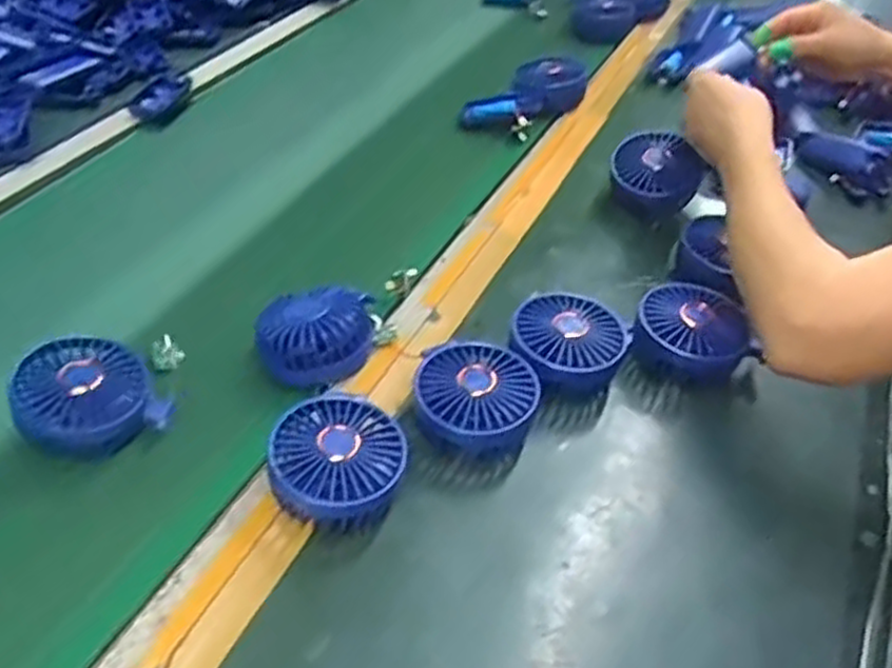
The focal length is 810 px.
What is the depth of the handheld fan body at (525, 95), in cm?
95.4
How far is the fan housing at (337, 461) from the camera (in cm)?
53.4
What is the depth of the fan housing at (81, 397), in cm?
57.5
